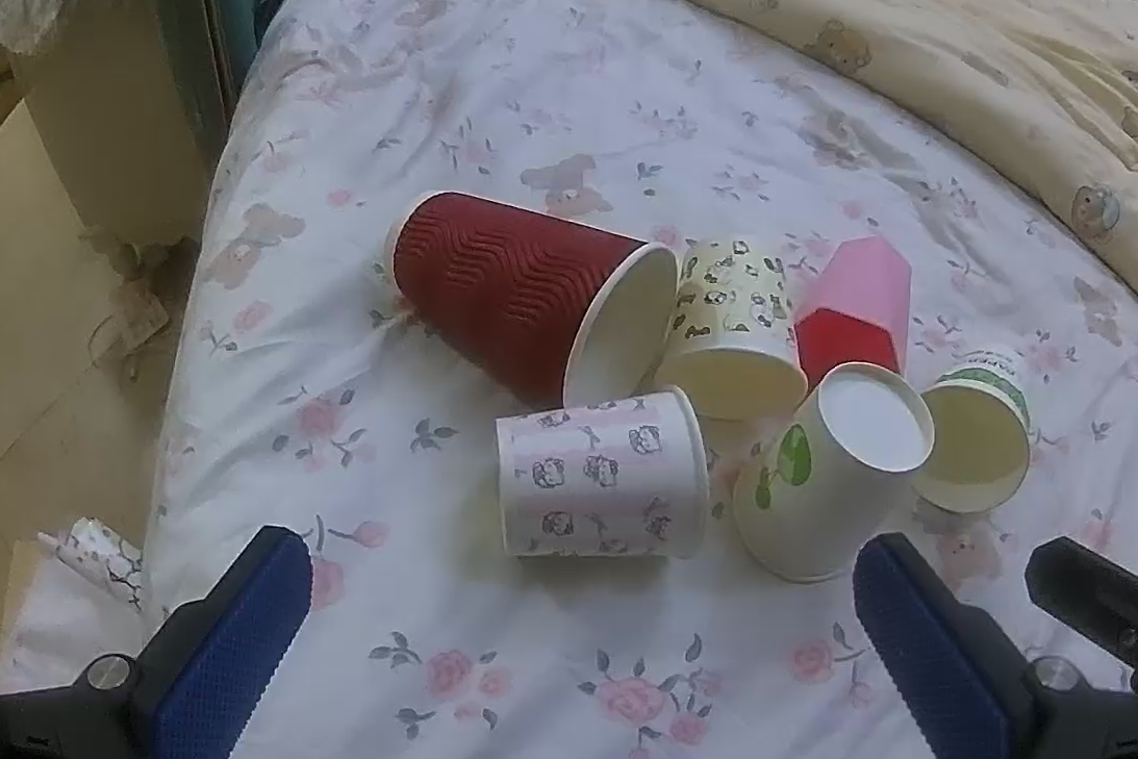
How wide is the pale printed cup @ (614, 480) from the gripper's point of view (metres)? 0.074 m
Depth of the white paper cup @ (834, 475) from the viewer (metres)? 0.222 m
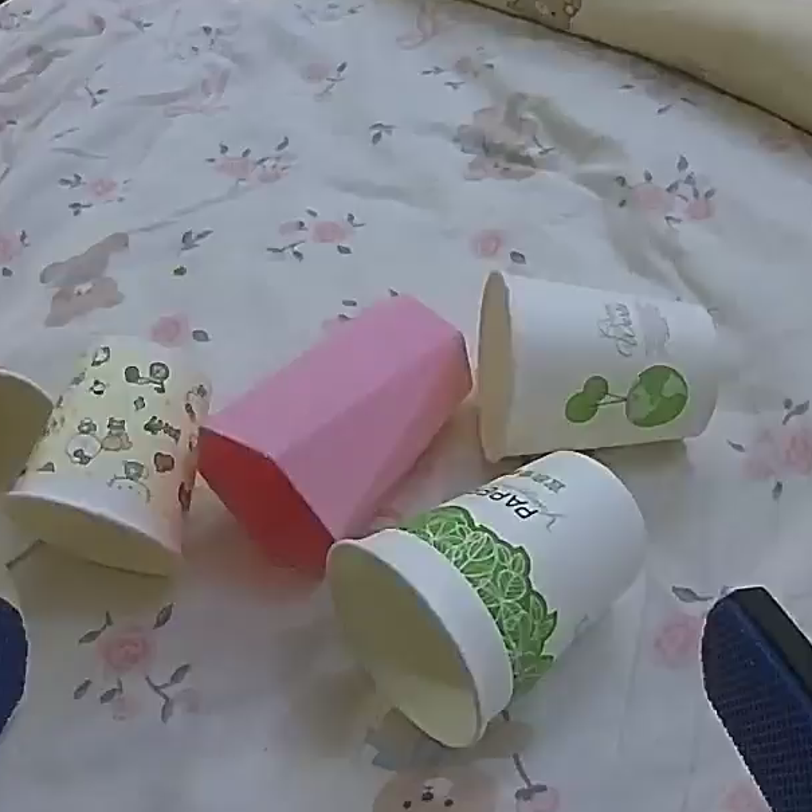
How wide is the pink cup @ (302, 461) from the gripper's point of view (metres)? 0.057 m
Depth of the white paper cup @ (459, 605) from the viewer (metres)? 0.207 m
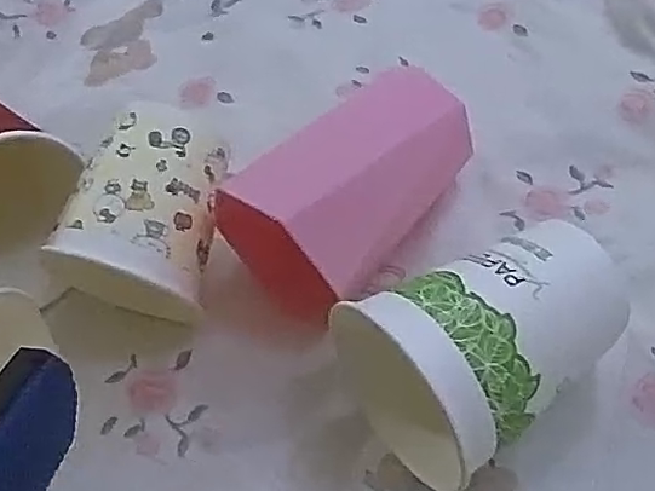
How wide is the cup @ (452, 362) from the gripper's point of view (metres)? 0.056 m
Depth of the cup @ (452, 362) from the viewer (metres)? 0.202 m
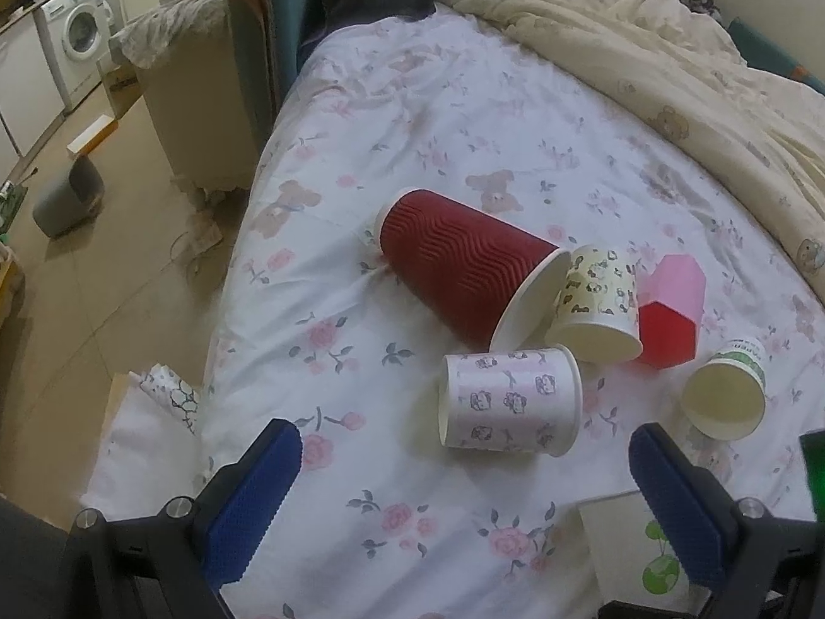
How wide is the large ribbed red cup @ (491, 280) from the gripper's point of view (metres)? 0.077 m
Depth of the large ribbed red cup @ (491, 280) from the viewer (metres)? 0.228 m
